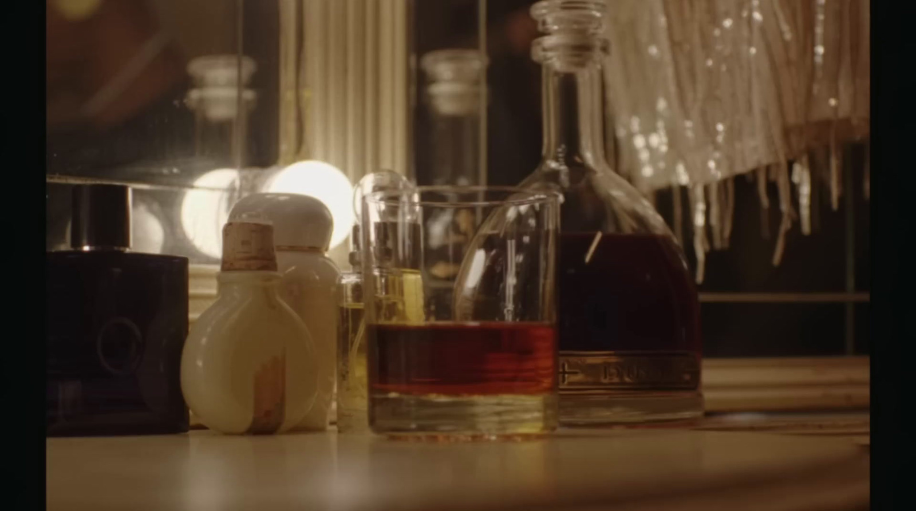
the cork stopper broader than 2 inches nope
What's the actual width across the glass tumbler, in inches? 2.8
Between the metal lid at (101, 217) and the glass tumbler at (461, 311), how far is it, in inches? 6.8
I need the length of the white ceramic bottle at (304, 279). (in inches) 4.0
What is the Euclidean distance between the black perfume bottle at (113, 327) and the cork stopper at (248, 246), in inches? 2.7
